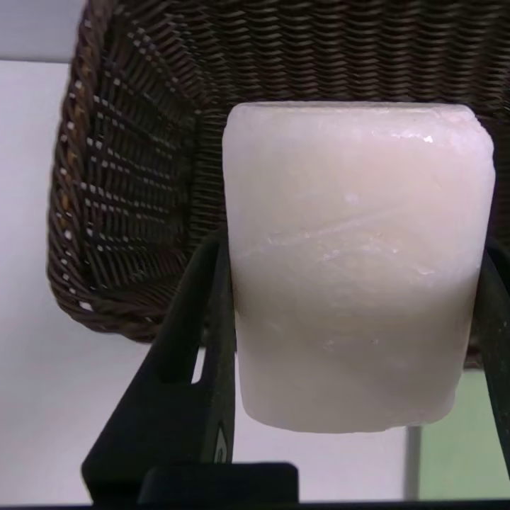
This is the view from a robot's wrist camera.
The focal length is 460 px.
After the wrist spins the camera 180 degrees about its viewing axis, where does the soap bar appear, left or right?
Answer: left
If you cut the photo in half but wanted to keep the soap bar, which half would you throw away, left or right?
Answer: left
